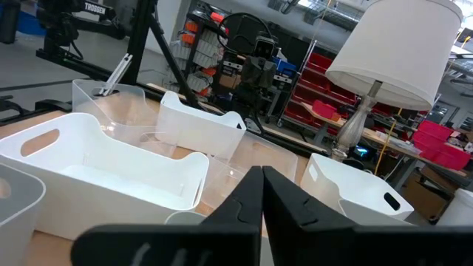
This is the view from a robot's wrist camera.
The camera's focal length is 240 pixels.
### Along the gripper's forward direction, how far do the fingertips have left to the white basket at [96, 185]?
~8.9 centimeters.

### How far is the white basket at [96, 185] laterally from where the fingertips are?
Left 13.6 centimeters.

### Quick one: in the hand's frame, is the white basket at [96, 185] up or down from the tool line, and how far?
Down 6.2 centimeters.

